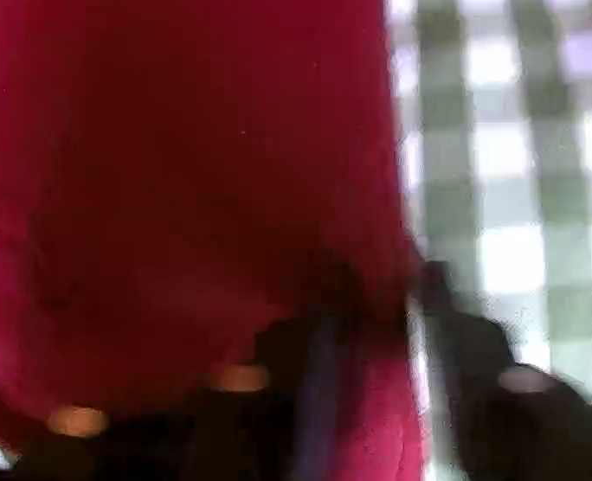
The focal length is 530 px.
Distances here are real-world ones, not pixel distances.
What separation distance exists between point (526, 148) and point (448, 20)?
48 millimetres

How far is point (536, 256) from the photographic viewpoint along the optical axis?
0.121 metres

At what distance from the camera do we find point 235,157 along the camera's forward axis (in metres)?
0.148

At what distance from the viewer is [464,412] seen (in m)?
0.078

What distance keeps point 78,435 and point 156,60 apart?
0.126 meters

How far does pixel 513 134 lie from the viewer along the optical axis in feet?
0.424

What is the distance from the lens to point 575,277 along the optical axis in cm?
11.7

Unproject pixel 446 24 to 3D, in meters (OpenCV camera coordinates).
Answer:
(0.044, -0.064, 0.144)

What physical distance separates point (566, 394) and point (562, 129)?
79 millimetres

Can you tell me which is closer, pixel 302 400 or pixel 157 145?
pixel 302 400

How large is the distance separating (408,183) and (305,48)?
0.053 meters

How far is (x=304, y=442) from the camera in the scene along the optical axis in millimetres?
79

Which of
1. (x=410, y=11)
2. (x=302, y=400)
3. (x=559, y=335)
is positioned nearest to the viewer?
(x=302, y=400)

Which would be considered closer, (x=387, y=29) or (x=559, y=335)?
(x=559, y=335)

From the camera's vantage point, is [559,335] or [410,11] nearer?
[559,335]

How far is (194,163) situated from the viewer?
15.2cm

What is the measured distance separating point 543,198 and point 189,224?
9.5 cm

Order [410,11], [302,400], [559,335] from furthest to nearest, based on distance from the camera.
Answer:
[410,11]
[559,335]
[302,400]

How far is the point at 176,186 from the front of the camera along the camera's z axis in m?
0.152

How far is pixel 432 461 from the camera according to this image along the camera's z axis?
115mm

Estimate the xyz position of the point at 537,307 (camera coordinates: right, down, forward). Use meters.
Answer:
(0.058, 0.018, 0.120)

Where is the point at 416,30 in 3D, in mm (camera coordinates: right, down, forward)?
(36, -62, 147)

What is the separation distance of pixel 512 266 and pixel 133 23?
14.8cm
